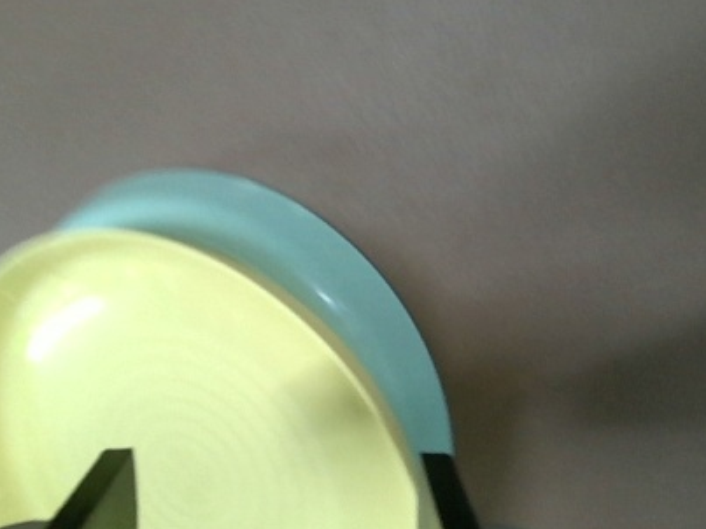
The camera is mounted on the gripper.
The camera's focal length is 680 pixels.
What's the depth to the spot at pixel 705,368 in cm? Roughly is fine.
18
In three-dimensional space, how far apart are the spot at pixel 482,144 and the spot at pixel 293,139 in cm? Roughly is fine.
6
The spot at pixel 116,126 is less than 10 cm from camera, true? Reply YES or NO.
NO
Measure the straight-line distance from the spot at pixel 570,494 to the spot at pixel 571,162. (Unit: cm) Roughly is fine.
10
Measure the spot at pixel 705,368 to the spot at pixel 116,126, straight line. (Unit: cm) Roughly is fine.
20
